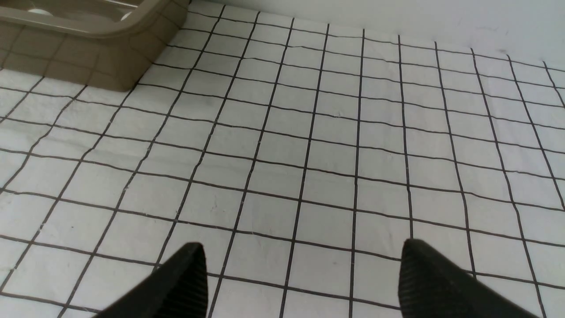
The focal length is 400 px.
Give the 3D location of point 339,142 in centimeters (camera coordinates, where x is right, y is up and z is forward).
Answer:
(4.9, 2.4, 40.1)

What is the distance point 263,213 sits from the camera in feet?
1.100

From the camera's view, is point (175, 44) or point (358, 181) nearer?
point (358, 181)

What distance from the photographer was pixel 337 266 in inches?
12.18

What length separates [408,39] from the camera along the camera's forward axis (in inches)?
21.53

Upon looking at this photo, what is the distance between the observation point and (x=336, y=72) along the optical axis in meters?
0.480

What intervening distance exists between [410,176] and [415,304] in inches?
11.26

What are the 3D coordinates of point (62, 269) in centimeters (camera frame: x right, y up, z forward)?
(-16.3, -7.4, 28.8)

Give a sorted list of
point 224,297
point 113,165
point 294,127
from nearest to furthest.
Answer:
point 224,297 → point 113,165 → point 294,127

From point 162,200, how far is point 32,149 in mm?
132

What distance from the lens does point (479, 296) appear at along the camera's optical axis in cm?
8.4

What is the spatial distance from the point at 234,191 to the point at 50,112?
0.203 metres

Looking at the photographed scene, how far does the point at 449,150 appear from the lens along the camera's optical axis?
40.9cm

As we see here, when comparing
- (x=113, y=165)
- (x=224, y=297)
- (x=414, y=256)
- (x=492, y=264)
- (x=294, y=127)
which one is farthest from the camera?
(x=294, y=127)

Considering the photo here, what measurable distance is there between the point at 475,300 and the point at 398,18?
0.516 m

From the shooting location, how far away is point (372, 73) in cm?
48.4

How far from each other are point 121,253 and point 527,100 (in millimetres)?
468

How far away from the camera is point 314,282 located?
0.980 feet

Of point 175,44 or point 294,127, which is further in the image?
point 175,44

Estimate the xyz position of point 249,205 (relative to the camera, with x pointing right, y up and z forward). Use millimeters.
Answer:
(-35, -33, 340)

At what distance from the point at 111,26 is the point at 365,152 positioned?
0.254 m

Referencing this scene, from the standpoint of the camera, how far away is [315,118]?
1.384 ft

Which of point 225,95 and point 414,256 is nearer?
point 414,256
